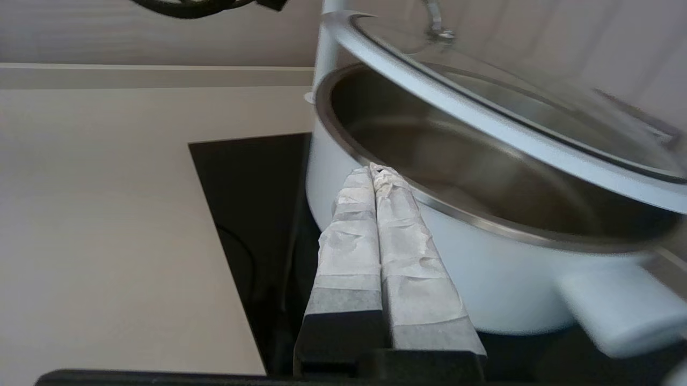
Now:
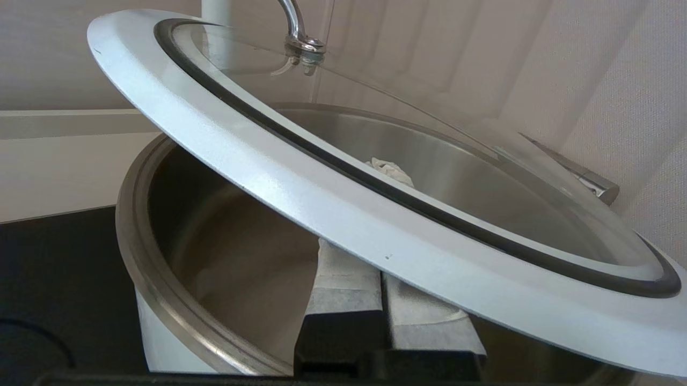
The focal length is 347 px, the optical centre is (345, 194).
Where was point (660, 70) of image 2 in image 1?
out of view
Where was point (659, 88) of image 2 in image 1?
out of view
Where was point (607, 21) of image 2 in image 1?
out of view
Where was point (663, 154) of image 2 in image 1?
out of view
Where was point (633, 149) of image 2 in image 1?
out of view
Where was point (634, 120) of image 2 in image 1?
out of view
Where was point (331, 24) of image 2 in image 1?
out of view
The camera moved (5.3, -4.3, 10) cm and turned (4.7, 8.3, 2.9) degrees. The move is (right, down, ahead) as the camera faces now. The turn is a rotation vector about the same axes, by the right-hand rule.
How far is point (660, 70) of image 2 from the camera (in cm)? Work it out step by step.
Same point in image 1: out of view, so can't triangulate
Depth by eye: about 28.3 cm
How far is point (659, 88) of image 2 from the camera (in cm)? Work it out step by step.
Same point in image 1: out of view, so can't triangulate
Depth by eye: about 28.5 cm
